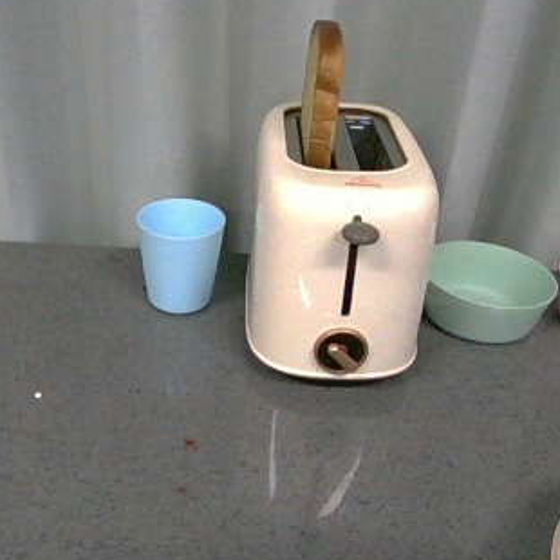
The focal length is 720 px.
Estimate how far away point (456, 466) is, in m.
0.501
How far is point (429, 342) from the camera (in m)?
0.634
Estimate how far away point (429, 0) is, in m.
0.653
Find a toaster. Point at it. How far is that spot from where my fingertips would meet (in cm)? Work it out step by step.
Where the fingertips would meet: pixel (277, 457), depth ≈ 10.2 cm
Toaster: pixel (345, 232), depth ≈ 47.3 cm
Ahead = object depth - fingertip depth = 47.3 - 10.2 = 37.1 cm
Right of the fingertips ≈ 7.7 cm
Down from the fingertips ≈ -6.9 cm
Distance = √(ahead² + right² + down²) = √(37.1² + 7.7² + (-6.9)²) = 38.5 cm
